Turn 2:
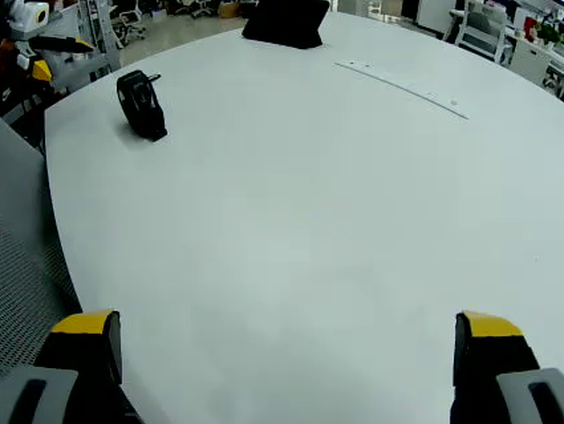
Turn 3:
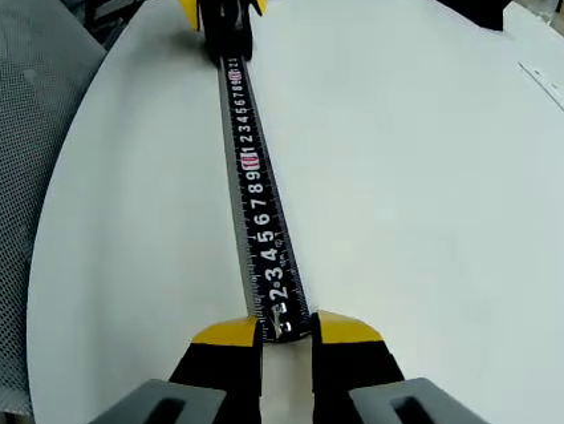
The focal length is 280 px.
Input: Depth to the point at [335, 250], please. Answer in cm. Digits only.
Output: 14.9
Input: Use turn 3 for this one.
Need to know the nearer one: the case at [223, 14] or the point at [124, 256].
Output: point at [124, 256]
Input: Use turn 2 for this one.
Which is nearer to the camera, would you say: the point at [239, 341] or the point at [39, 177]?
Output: point at [239, 341]
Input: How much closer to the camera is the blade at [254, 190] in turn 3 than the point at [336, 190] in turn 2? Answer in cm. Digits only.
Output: 14.2
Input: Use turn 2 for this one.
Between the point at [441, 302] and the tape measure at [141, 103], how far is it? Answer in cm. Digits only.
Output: 41.8
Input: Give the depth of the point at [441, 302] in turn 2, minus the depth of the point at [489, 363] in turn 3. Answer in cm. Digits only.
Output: 9.8
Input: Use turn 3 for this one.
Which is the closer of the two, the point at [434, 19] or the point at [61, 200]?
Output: point at [61, 200]
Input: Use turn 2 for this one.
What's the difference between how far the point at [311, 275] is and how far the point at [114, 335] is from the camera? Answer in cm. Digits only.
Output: 14.1
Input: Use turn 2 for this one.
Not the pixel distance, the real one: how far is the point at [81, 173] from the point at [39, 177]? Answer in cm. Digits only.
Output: 9.9
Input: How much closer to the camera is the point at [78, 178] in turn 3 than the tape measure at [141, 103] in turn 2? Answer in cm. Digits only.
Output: 14.8
